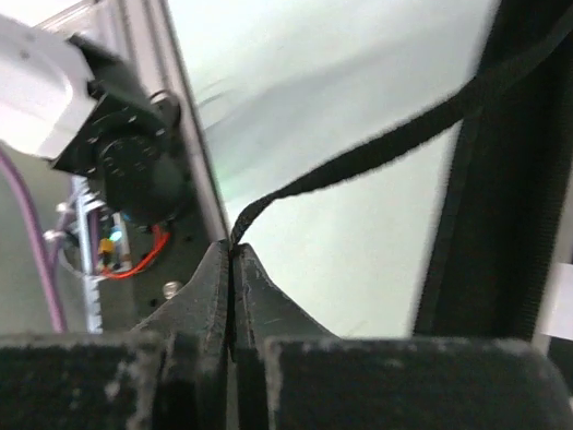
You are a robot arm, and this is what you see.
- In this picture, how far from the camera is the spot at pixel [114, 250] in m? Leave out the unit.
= 0.393
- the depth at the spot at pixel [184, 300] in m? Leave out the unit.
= 0.096
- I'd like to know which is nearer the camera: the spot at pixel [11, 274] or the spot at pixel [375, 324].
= spot at pixel [375, 324]
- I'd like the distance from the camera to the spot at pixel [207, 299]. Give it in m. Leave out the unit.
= 0.096
